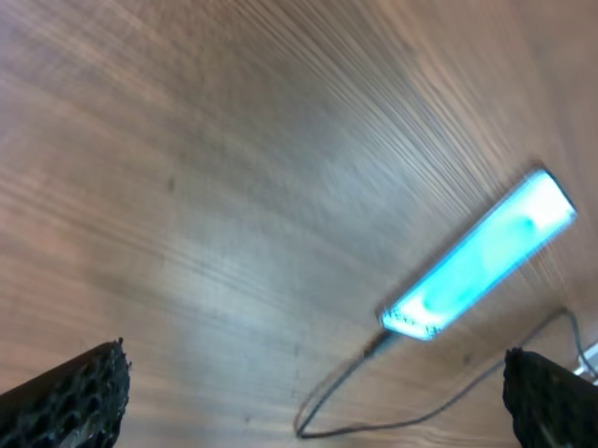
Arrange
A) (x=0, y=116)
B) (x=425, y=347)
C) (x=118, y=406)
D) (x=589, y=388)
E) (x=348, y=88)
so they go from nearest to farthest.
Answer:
(x=589, y=388) → (x=118, y=406) → (x=0, y=116) → (x=348, y=88) → (x=425, y=347)

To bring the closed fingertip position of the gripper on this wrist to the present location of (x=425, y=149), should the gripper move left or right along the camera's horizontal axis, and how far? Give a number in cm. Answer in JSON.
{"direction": "right", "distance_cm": 5.7}

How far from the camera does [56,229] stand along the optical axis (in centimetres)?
15.8

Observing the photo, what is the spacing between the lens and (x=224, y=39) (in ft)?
0.44

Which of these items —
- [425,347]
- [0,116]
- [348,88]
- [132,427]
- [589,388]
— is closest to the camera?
[589,388]

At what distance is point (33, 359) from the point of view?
0.20 m

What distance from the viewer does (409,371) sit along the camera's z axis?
360 millimetres

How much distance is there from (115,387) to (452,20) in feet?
0.55

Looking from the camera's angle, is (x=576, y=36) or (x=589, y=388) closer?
(x=589, y=388)

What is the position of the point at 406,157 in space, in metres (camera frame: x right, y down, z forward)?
(0.053, -0.032, 0.193)

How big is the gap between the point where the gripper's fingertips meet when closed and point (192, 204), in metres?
0.10

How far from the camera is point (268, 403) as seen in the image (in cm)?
30.8

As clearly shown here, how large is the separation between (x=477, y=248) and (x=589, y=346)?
1.409ft

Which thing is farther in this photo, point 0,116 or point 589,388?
point 0,116

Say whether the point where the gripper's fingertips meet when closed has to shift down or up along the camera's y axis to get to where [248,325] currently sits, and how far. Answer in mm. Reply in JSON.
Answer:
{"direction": "down", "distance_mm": 25}

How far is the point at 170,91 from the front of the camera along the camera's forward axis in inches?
5.47

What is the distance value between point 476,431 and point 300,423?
39.8 centimetres

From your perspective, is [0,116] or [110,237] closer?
[0,116]

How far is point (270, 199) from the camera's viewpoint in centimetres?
18.3

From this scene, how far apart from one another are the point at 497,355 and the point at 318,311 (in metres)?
0.27

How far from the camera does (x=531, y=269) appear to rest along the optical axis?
1.036 feet

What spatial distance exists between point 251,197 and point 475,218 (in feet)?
0.48

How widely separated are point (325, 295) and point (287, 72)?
138 millimetres

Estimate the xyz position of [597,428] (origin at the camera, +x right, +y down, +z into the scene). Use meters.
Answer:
(0.050, 0.035, 0.064)

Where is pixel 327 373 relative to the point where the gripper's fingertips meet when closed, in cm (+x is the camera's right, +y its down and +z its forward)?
(1.7, 8.1, 21.4)

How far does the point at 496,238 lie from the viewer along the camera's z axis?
0.833 ft

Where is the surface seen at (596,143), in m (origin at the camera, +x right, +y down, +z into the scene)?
(0.185, -0.050, 0.238)
